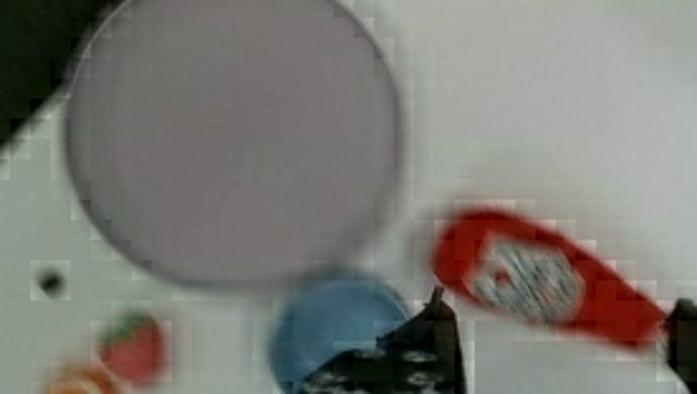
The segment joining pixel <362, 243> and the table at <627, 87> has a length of 23.3 centimeters.
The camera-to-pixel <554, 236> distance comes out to 55.2 centimeters.
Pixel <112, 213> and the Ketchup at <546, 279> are 31.5 centimeters apart.
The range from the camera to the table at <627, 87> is 57.3 centimeters.
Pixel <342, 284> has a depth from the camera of 57.3 centimeters.
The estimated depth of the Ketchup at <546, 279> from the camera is 54.1 centimeters.
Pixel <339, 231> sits 57.6 centimeters from the camera.
